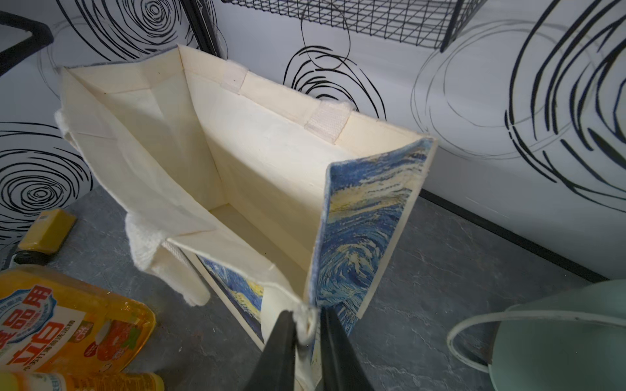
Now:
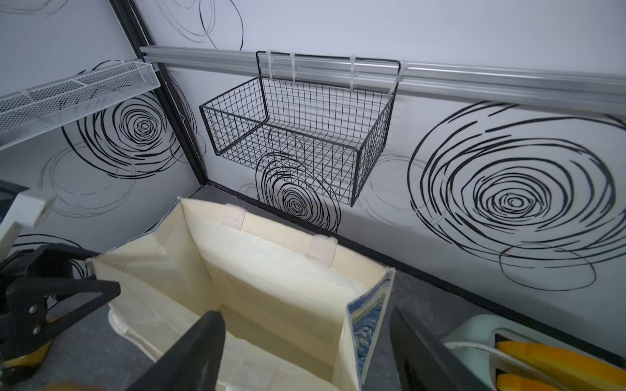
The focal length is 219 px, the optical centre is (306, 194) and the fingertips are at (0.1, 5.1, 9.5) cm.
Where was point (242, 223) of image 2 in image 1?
[241, 85]
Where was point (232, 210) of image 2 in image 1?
[233, 68]
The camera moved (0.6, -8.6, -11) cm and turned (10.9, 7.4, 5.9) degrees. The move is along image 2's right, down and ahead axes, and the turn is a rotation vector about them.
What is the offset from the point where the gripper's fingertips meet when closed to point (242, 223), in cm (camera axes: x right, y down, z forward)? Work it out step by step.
Same point in image 1: (241, 85)
Lens distortion: small, but non-square pixels can throw off triangulation
Estimated depth ≈ 33.2 cm
Right of the camera ≈ -9.7 cm
Down from the camera ≈ 4.1 cm
Offset = (right, down, depth) - fingertips = (-9.7, 4.1, 33.2) - (0.1, 5.1, 9.5) = (-9.8, -1.0, 23.7) cm
Is that point where the fingertips would close? no
